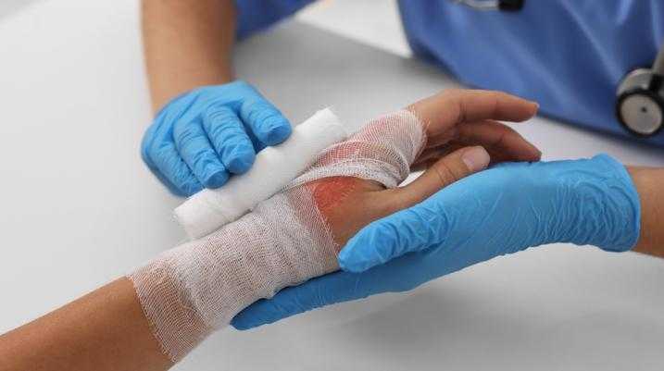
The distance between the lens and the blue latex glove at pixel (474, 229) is 57.6 cm.
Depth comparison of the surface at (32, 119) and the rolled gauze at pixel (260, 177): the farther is the surface at (32, 119).
